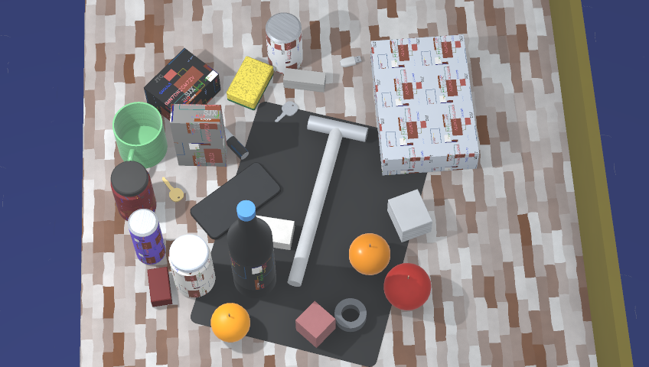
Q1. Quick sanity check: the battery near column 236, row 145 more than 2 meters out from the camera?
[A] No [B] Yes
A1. B

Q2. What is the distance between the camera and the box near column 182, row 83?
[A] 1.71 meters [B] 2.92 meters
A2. B

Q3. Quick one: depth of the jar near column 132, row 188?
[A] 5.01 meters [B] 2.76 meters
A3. B

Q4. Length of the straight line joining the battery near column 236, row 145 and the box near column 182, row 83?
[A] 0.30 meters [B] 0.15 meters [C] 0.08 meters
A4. B

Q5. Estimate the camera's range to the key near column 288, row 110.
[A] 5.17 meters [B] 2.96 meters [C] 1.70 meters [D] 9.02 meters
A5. B

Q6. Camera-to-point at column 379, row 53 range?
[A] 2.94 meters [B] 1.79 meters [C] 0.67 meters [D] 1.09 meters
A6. A

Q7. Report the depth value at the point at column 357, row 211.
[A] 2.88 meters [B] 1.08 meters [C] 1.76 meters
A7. A

